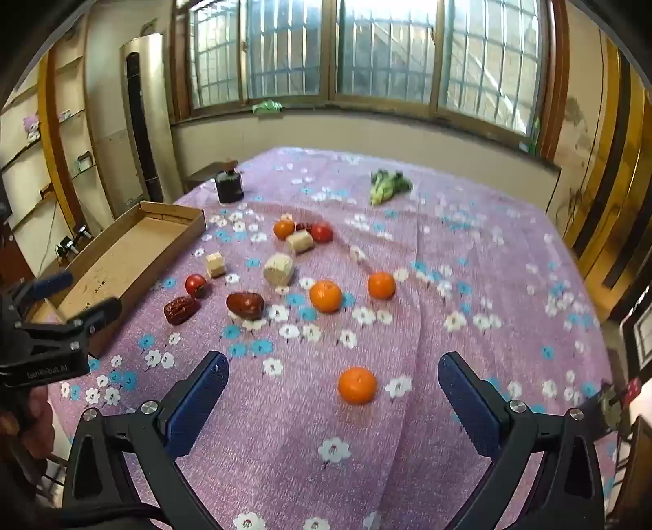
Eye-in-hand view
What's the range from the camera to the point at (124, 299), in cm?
24.2 centimetres.
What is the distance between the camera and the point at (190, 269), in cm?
32.6 centimetres.
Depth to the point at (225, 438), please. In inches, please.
6.7 inches.
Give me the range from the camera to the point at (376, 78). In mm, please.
1120 millimetres.
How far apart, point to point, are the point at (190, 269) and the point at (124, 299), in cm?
11.2 centimetres.
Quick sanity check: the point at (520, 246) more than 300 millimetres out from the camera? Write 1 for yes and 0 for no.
1
